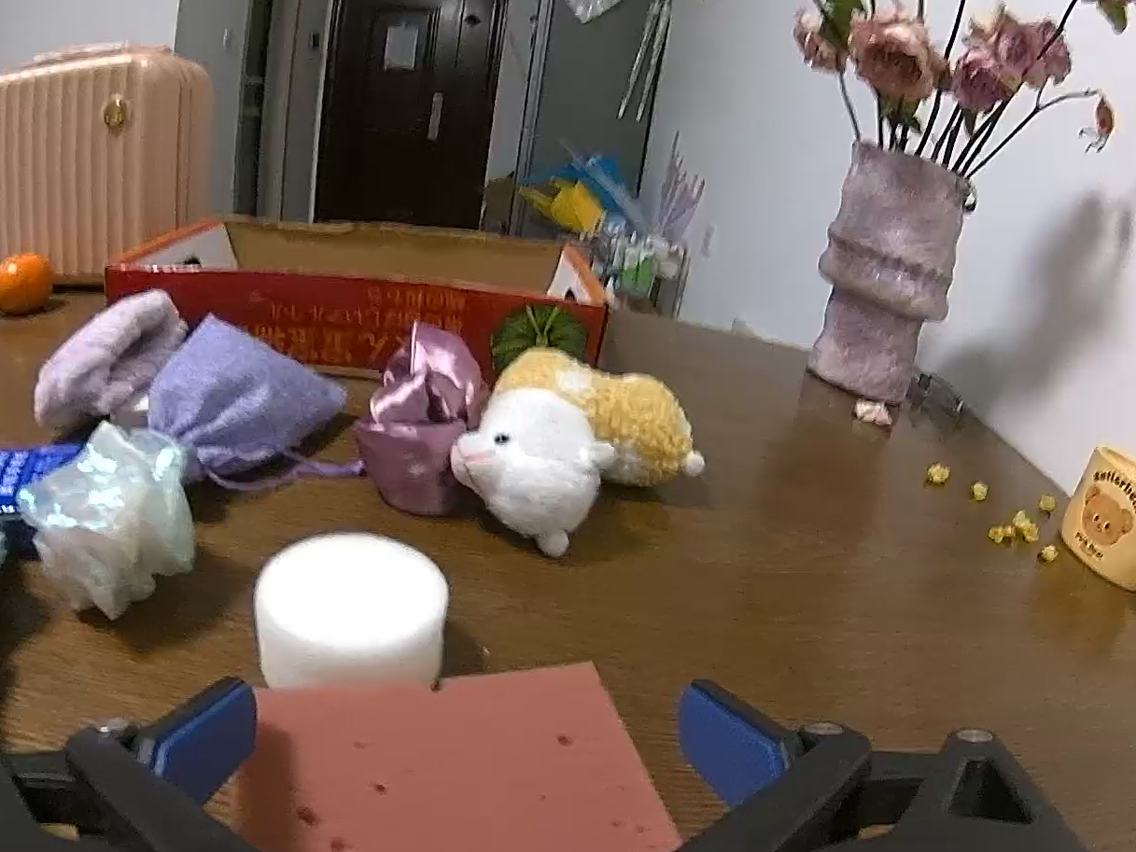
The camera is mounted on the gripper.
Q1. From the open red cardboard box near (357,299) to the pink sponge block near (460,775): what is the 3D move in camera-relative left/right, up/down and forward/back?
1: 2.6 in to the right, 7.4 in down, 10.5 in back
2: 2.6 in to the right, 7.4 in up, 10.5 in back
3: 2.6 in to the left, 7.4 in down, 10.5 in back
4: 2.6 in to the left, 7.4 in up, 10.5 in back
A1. 1: 2.6 in to the right, 7.4 in down, 10.5 in back

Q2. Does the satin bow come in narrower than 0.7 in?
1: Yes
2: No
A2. 2: No

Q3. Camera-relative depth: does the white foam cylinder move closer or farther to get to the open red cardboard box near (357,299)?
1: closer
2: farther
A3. 2: farther

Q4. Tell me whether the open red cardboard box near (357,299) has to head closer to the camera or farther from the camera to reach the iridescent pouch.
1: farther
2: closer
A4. 2: closer

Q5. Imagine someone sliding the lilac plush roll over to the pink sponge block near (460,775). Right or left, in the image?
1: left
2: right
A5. 2: right

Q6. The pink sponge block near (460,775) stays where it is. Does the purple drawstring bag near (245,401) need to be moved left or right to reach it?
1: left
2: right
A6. 2: right

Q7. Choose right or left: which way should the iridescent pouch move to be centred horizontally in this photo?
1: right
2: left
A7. 1: right

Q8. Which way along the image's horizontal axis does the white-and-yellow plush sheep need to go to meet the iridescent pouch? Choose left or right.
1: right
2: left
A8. 2: left

